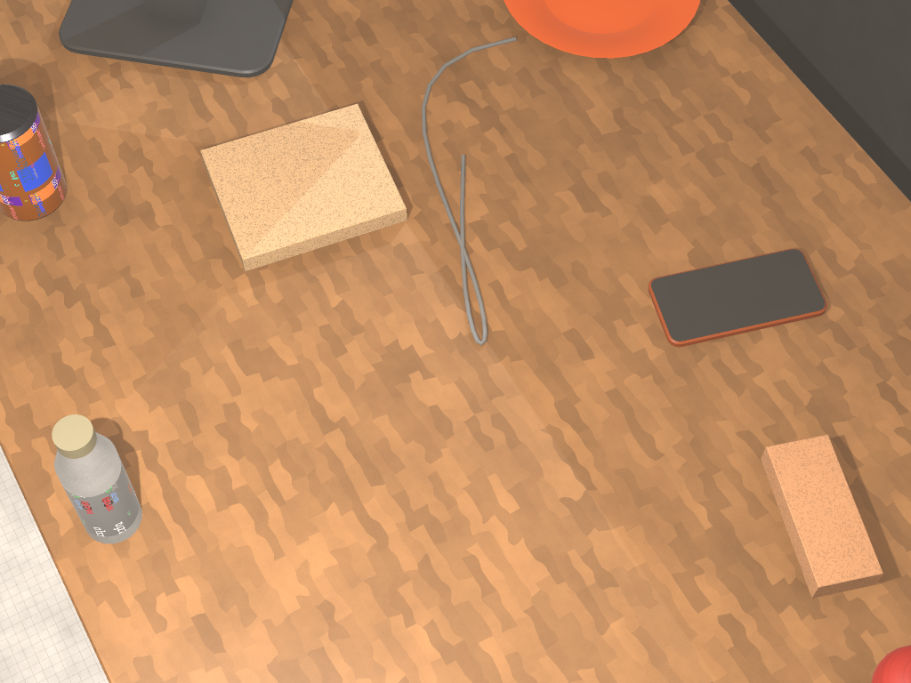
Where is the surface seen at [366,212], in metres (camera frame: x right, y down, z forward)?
(-0.082, -0.119, 1.322)

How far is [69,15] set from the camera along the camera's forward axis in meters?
1.459

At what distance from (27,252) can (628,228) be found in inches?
21.81

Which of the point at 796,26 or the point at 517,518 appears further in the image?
the point at 796,26

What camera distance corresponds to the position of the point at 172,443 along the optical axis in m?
1.221

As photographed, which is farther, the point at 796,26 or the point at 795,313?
the point at 796,26

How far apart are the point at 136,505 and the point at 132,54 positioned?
0.500 m

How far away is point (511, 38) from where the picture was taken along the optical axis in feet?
4.772

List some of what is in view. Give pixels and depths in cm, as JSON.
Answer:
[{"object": "box", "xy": [302, 187], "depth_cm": 133.6}]

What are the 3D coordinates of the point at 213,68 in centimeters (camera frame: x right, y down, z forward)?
(-24.0, -26.9, 142.6)

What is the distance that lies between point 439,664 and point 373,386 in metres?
0.255

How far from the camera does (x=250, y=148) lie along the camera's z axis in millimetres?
1360

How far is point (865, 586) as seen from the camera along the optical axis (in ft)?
3.797

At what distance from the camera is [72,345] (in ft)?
4.168

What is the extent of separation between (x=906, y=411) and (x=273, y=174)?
606 mm

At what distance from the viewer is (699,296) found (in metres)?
1.291

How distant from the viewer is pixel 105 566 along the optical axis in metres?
1.163

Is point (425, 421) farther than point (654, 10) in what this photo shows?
No
